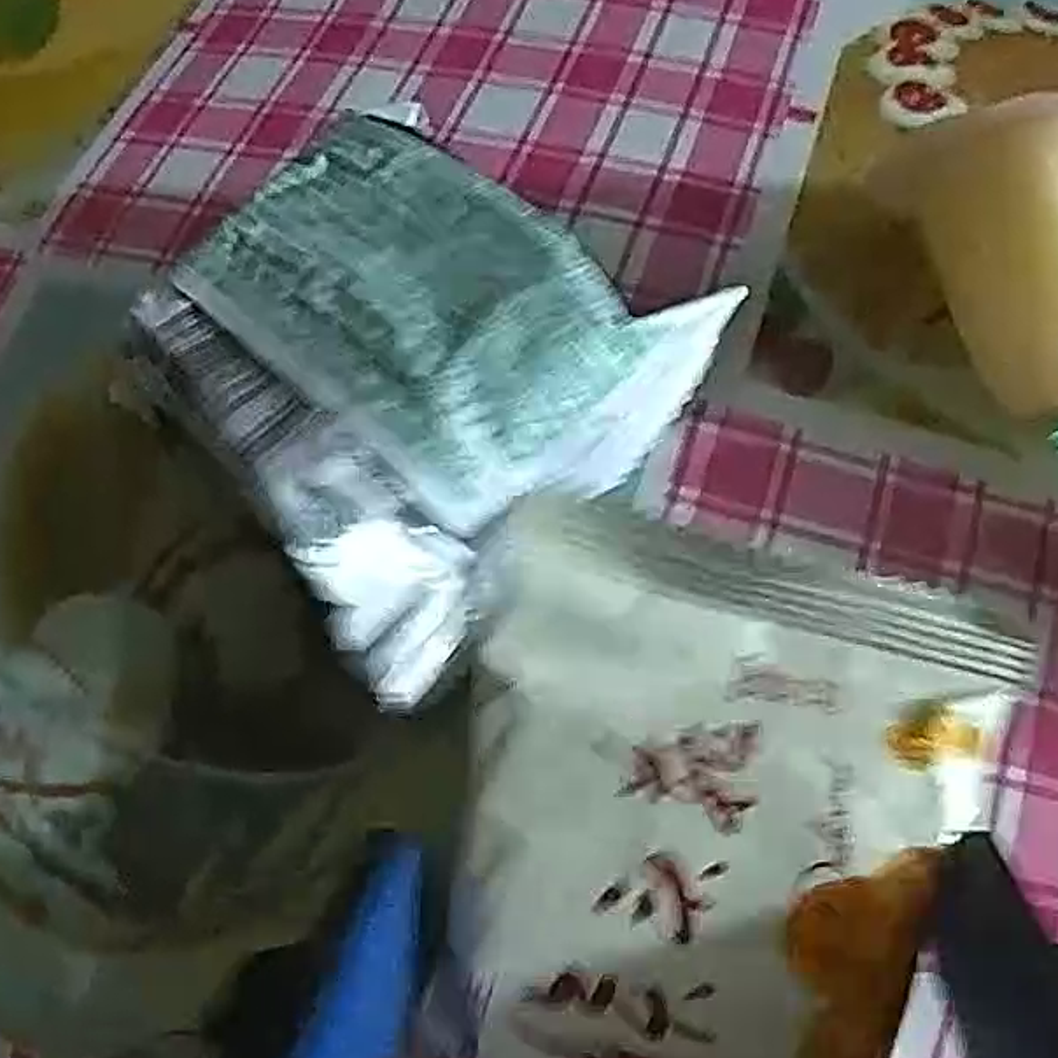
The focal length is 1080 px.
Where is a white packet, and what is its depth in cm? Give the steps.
Pixel: (738, 754)
Edges: (465, 858), (910, 975)
Apparent span = √((910 - 465)² + (975 - 858)²) = 460 px
Actual span ≈ 4.9 cm
Depth = focal length × actual span / apparent span = 1080 × 4.9 / 460 = 11.5 cm
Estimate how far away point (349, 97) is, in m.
0.176
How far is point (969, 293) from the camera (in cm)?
13.7
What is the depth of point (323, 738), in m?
0.135
